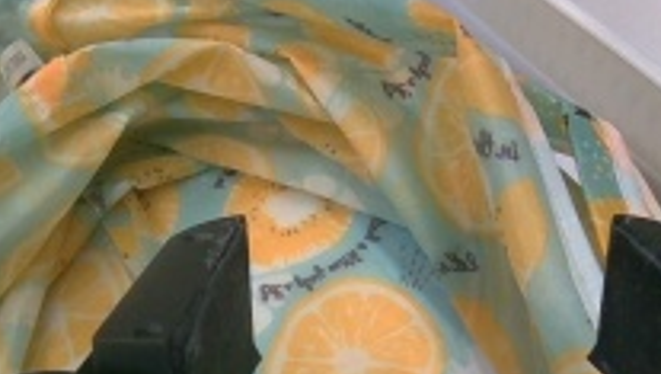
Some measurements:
Work out how far point column 416, row 33 is from the camera's viewpoint. Give it in inches. Tell me briefly. It's about 6.5 inches away.
Looking from the camera, how much further away is point column 71, row 14 than point column 502, row 190? Give it in inches. Tell me briefly. The gap is 3.6 inches.
Compare the depth of point column 154, row 23 and point column 483, row 244. Which is farther? Tell me briefly. I think point column 154, row 23.
Which is further into the scene, point column 554, row 231 or point column 387, row 295? Tell me briefly. My answer is point column 387, row 295.
Point column 154, row 23 to point column 71, row 14, how far? Give it in inches. Tell me briefly. About 1.0 inches, straight-line.
